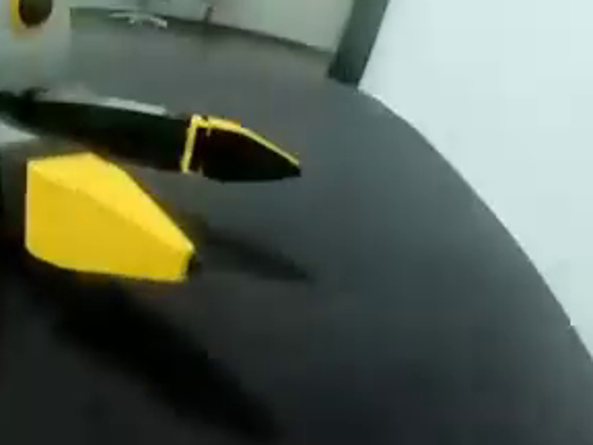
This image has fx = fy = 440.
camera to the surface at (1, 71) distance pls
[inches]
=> 5.6 inches
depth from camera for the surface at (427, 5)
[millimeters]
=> 636 millimeters
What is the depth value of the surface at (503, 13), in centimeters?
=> 50.0 centimeters
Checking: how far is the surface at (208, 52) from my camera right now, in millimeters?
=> 651 millimeters
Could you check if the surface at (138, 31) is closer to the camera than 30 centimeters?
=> no
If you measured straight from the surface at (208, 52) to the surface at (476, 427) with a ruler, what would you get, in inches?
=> 24.6 inches
